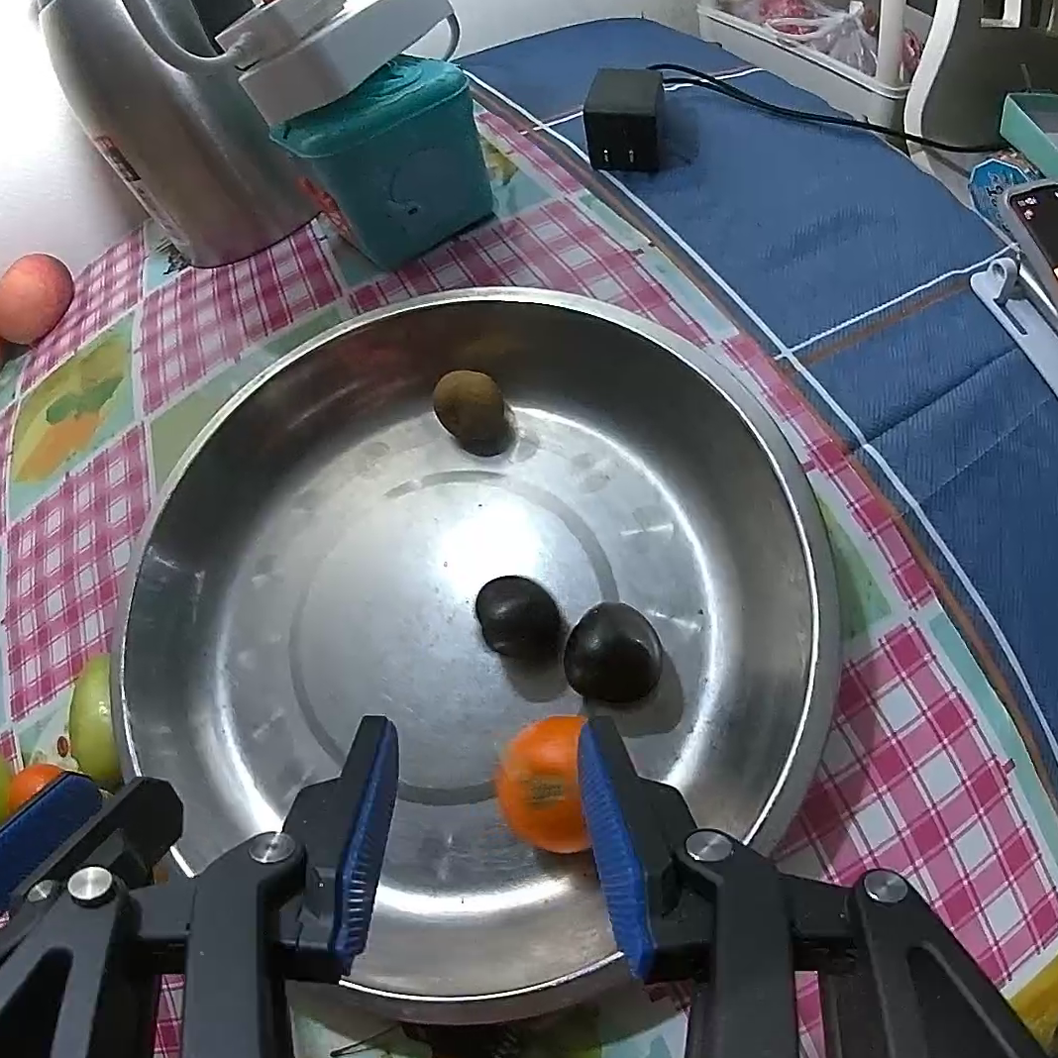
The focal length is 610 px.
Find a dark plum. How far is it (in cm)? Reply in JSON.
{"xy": [517, 617], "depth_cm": 17.6}
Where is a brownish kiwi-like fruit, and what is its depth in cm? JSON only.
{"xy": [473, 409], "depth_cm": 20.5}
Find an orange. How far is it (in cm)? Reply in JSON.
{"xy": [547, 786], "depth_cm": 14.2}
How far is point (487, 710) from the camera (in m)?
0.186
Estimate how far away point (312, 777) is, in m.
0.191
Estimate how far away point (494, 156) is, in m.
0.289
